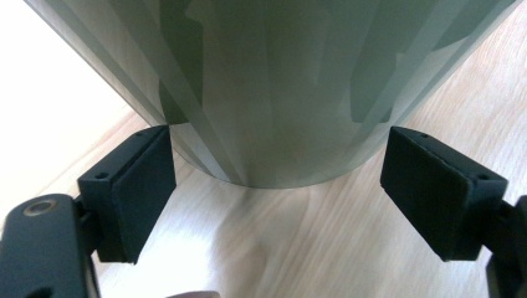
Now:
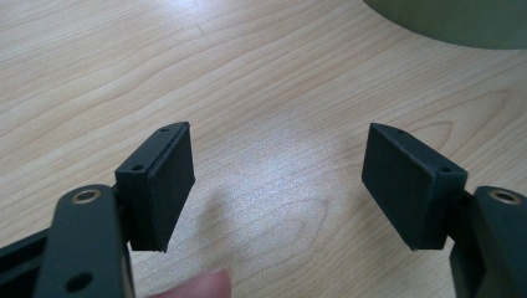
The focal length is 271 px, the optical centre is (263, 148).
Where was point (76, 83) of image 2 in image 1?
out of view
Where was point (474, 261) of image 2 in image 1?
on the gripper
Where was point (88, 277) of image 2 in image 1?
on the gripper
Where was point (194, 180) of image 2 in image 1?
on the gripper
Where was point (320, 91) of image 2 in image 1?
[179, 194]
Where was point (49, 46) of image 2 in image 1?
out of view
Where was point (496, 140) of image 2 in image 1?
[347, 188]
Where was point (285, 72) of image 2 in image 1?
hidden
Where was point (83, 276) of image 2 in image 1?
on the gripper
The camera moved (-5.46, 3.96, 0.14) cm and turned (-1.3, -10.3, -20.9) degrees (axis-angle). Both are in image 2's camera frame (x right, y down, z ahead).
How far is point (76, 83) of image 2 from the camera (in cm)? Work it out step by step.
Match in image 1: out of view, so can't triangulate
Depth by eye ≈ 16.0 cm
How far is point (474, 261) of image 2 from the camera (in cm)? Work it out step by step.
Match in image 1: it moves with the camera, so can't triangulate
Depth by eye ≈ 6.3 cm
